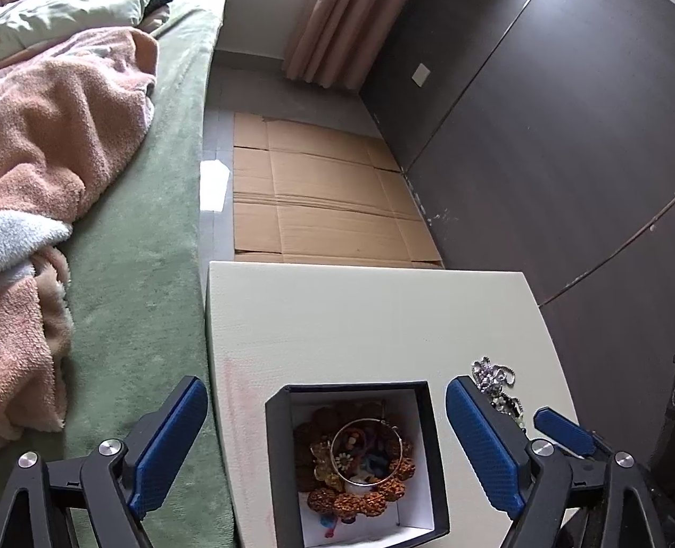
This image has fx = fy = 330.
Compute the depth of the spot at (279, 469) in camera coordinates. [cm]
about 17.4 cm

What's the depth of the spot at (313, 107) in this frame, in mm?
about 1374 mm

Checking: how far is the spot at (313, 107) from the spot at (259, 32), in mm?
about 493 mm

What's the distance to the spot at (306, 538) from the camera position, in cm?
about 17.3 cm

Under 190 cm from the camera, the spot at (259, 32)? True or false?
true

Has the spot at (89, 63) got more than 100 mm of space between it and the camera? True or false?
true

